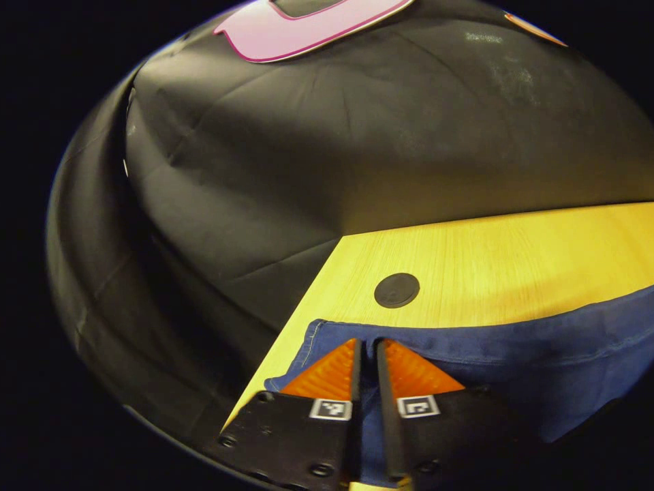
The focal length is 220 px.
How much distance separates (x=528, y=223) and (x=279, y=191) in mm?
392

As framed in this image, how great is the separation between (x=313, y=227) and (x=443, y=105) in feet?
0.99

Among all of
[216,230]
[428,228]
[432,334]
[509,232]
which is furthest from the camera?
[216,230]

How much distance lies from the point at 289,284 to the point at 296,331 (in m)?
0.24

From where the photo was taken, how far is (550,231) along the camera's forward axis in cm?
16.6

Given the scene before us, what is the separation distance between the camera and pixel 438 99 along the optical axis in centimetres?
16.4

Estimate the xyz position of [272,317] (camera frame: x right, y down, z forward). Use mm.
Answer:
(-168, 239, 605)

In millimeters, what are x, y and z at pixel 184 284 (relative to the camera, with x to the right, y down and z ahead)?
(-406, 116, 510)

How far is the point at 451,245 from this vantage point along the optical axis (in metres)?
0.25

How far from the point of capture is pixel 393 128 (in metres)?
0.21

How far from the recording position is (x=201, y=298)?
21.09 inches

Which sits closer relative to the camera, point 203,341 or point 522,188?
point 522,188

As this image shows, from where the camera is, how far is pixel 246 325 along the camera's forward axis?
0.61 meters

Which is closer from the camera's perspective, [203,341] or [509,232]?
[509,232]

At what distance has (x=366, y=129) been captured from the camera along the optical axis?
0.23m

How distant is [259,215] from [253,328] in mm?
429

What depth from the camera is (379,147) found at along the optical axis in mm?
242
